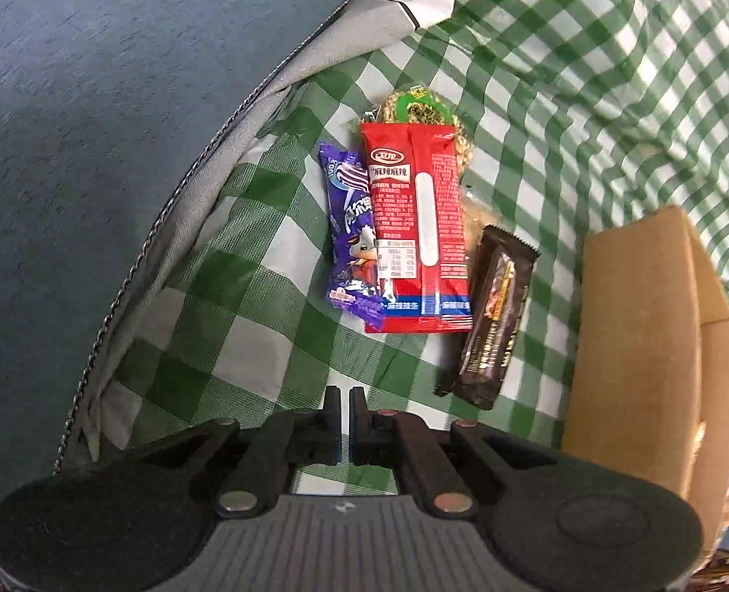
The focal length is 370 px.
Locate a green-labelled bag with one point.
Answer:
(420,108)

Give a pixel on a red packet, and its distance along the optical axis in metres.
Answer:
[417, 234], 0.218 metres

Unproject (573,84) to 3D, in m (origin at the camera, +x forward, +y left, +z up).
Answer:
(0.357, -0.273, 0.274)

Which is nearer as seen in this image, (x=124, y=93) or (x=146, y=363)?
(x=124, y=93)

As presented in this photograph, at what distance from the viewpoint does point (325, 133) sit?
226mm

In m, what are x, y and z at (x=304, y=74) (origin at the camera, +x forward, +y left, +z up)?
(0.223, 0.041, 0.158)

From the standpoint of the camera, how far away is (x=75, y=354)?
10.3 centimetres

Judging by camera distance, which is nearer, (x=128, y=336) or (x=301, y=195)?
(x=128, y=336)

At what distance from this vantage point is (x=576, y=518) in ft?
0.163

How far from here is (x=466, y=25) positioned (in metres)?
0.345

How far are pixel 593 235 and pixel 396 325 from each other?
0.940 feet

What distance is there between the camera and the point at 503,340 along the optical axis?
0.767 ft

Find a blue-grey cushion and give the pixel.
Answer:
(85, 150)

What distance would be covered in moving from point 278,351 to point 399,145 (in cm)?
15.2

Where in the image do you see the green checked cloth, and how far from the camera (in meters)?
(267,293), 0.172 meters

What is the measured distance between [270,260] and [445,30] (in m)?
0.360

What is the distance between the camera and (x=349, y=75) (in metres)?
0.244

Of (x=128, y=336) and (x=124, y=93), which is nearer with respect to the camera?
(x=124, y=93)

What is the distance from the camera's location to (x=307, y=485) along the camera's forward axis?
170 millimetres

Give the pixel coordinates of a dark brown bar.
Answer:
(496, 317)

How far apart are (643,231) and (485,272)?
0.697ft

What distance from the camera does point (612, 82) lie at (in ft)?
1.089

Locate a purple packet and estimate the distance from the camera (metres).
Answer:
(353, 244), 0.201 metres
